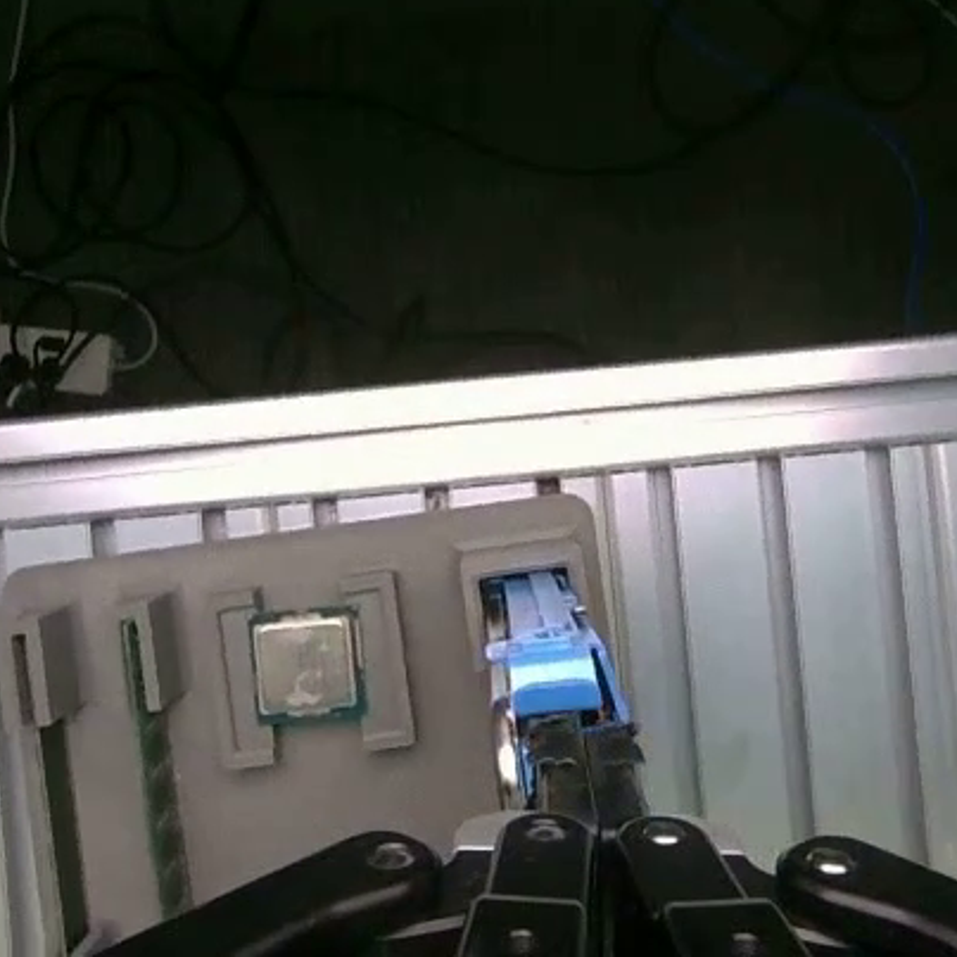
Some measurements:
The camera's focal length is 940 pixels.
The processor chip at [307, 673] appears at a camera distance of 30.9 centimetres.
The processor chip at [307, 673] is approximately 3.5 centimetres in width.
